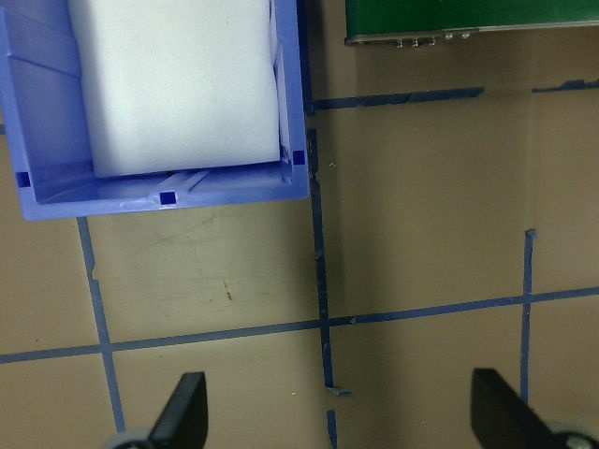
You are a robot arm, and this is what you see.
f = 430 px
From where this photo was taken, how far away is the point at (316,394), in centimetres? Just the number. 50.0
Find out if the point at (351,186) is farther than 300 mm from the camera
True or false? True
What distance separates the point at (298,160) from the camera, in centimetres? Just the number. 30.5
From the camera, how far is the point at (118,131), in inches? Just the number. 15.1
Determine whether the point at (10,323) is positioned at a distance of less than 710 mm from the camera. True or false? True
